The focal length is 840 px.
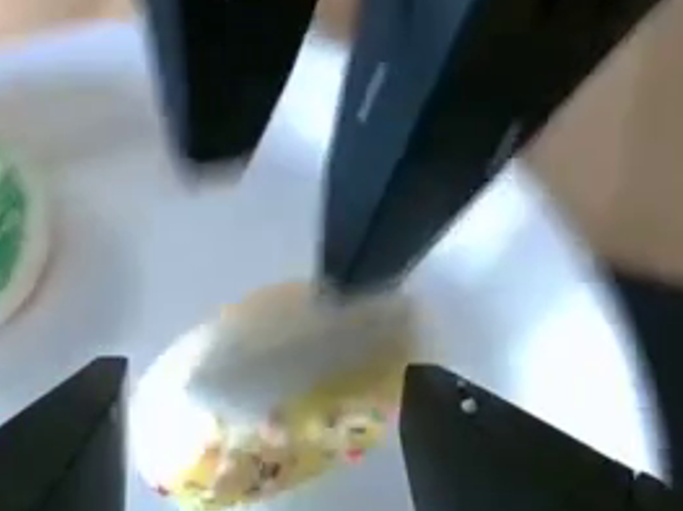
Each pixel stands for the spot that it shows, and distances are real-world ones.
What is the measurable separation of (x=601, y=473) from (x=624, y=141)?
11.4 cm

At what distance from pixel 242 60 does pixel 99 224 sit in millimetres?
82

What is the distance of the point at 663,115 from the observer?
0.183 meters

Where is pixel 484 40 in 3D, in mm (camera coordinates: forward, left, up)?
(70, -11, 17)

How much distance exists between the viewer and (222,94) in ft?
0.348

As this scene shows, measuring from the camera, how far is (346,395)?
0.113 m

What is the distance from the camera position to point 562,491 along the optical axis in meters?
0.075

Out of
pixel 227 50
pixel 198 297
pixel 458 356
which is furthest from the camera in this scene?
pixel 198 297

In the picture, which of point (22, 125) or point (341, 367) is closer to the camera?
point (341, 367)

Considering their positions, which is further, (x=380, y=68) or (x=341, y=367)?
(x=341, y=367)

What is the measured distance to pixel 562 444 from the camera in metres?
0.086

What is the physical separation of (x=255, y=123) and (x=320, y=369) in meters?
0.034

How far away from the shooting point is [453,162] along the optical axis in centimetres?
8.2

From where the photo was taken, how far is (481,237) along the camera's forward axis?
0.482 feet

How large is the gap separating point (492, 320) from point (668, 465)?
37 mm

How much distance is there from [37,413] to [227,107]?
4.6cm

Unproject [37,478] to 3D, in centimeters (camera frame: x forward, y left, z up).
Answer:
(6.8, 2.6, -1.9)

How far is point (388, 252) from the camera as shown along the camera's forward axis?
90mm

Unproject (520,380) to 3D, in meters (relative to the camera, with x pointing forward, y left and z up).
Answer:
(0.136, -0.027, -0.019)

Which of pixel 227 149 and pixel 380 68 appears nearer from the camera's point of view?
pixel 380 68

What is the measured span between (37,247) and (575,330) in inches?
4.03

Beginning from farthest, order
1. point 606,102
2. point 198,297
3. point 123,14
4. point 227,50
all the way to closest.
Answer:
1. point 123,14
2. point 606,102
3. point 198,297
4. point 227,50

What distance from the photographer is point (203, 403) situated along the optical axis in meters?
0.111
